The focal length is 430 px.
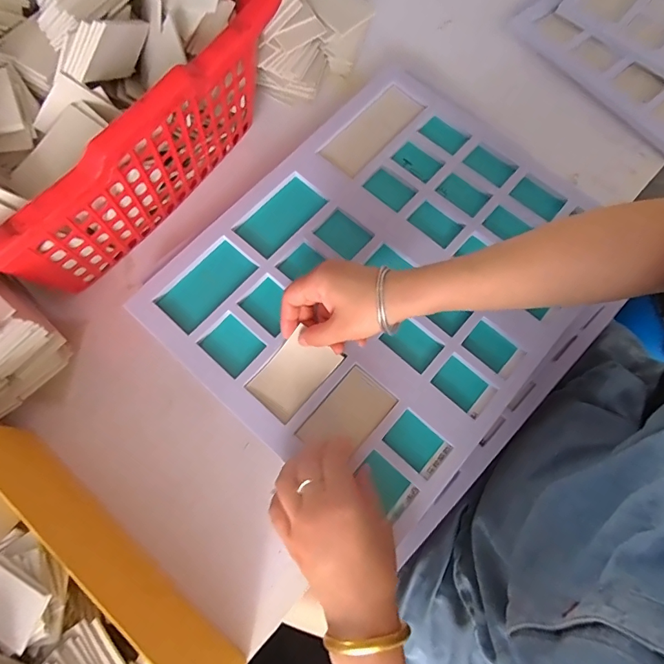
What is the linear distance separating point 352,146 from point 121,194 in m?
0.262

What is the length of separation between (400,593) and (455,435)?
0.587 ft

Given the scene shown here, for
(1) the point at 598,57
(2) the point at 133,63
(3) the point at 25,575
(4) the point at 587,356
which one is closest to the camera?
(3) the point at 25,575

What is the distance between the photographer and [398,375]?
16.58 inches

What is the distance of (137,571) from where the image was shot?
0.373 metres

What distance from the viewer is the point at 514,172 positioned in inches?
19.40

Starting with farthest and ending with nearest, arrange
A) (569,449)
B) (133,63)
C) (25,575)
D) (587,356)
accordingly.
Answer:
(587,356)
(133,63)
(569,449)
(25,575)

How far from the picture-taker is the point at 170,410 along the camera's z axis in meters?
0.501

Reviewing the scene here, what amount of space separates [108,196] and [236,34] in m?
0.180

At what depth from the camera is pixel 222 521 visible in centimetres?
47.1

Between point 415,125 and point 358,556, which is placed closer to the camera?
point 358,556

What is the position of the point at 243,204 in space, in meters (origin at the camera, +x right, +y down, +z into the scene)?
(-0.096, -0.138, 0.469)

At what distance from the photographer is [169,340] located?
0.427 m

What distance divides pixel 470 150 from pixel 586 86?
20.3 centimetres

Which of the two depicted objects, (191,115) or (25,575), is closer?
(25,575)

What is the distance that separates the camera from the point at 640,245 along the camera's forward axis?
29.3 cm

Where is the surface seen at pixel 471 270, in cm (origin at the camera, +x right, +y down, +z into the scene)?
(10.8, -4.8, 33.4)

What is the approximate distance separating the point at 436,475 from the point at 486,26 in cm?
58.7

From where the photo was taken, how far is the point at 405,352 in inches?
16.90

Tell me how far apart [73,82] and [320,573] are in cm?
44.0

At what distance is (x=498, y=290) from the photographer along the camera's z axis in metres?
0.342

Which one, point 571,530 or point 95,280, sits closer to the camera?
point 571,530

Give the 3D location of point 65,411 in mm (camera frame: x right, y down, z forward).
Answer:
(-280, 84, 454)
